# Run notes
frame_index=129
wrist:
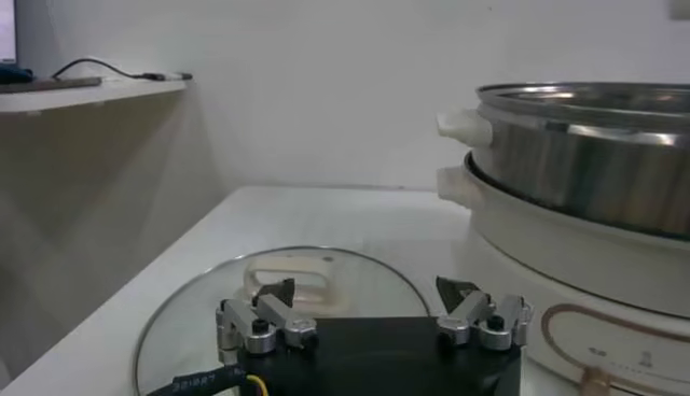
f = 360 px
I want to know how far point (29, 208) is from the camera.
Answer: Approximately 82.8 centimetres.
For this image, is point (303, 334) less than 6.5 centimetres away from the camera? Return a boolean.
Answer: False
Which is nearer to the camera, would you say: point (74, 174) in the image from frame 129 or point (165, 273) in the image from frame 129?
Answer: Point (165, 273) in the image from frame 129.
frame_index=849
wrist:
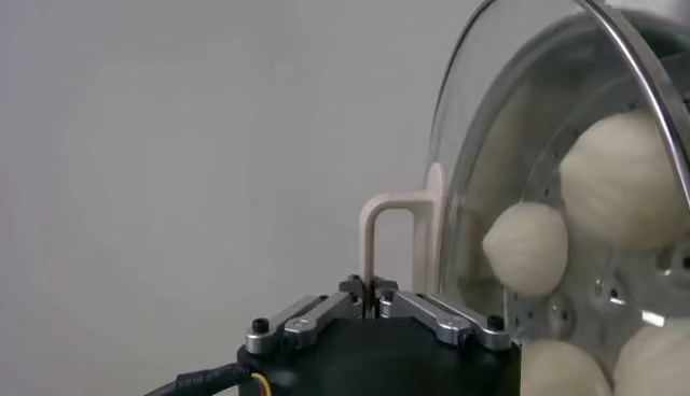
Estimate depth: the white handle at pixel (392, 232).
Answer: Approximately 55.9 centimetres.
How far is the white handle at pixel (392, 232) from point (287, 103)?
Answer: Approximately 25.5 centimetres.
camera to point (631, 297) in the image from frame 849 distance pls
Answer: Approximately 20.8 centimetres.
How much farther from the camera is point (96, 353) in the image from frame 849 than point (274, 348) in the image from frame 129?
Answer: 45.8 centimetres.
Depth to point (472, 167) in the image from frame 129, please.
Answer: Approximately 34.1 centimetres.
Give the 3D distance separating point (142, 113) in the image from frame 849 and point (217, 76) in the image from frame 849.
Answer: Approximately 13.1 centimetres.
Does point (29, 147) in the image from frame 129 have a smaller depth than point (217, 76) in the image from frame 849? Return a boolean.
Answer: False
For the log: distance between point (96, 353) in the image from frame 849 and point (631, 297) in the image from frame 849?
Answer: Approximately 75.8 centimetres.
